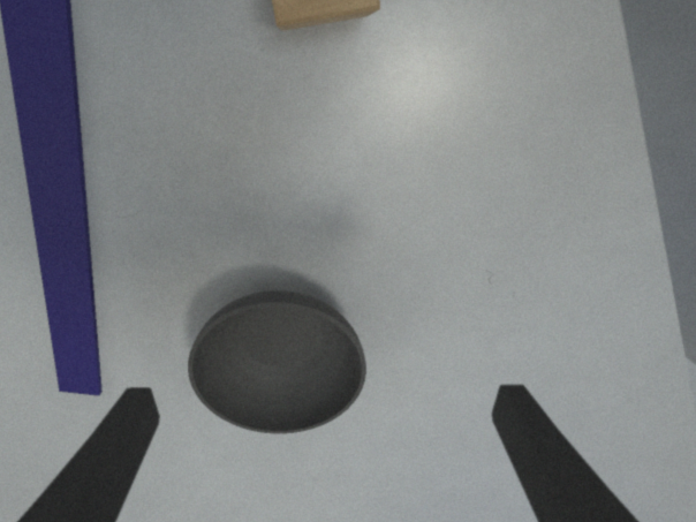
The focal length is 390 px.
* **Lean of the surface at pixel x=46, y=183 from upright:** 90 deg
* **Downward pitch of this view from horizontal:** 61 deg
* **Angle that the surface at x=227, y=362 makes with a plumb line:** 48 deg
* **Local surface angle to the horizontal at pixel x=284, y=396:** 51 deg
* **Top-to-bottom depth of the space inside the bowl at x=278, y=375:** 3.1 cm
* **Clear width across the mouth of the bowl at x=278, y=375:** 8.8 cm
